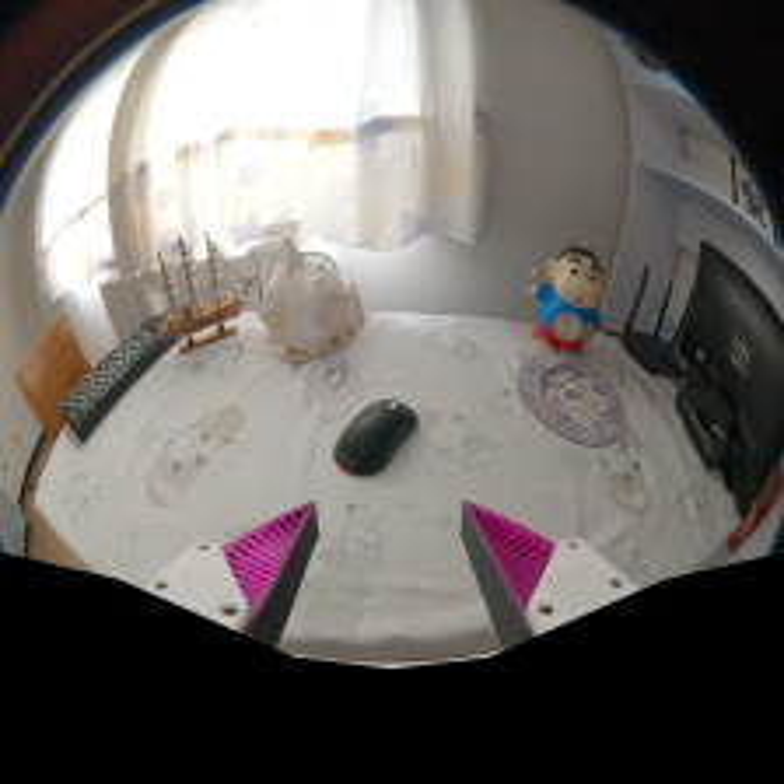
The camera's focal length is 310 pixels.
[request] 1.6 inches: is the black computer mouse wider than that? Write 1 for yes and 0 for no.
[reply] 1
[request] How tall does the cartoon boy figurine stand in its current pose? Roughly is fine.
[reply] 8 inches.
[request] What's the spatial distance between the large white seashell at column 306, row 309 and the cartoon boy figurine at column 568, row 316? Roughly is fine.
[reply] 19 inches.
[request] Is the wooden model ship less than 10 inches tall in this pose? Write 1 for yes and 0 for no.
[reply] 1
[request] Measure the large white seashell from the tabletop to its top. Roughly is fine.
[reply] 6 inches.
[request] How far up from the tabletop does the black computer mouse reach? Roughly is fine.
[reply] 1 inch.
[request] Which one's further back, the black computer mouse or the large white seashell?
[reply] The large white seashell.
